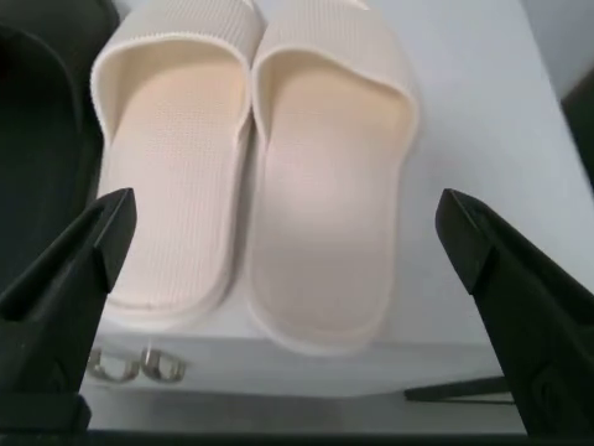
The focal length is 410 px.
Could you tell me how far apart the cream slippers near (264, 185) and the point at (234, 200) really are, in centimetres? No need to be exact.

Straight line: 2cm.

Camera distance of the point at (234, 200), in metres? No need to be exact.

Estimated at 0.25m.

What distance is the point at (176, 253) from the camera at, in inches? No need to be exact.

9in from the camera.

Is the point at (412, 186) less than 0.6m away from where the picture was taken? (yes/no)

yes

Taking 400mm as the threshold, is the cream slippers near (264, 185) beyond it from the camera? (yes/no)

no

